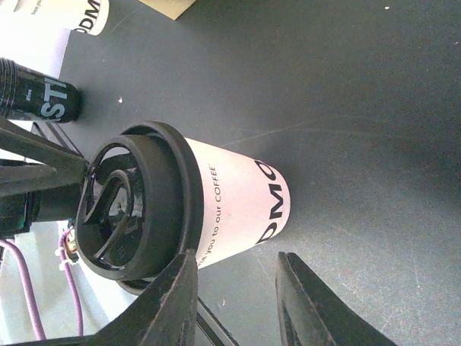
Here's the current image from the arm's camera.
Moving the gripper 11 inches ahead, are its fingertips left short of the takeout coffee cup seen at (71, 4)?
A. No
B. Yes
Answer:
B
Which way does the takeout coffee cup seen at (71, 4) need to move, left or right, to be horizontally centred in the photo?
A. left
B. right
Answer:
B
